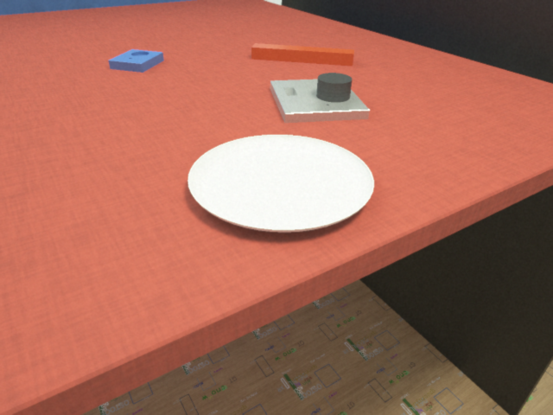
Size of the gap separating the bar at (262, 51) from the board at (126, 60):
152mm
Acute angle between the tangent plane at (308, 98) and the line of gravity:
90 degrees
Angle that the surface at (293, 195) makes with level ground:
0 degrees
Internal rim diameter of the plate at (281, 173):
167mm
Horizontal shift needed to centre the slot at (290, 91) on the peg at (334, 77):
59mm
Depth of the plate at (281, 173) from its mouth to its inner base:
11mm
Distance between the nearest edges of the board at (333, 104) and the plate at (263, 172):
65mm
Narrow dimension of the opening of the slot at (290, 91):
14mm
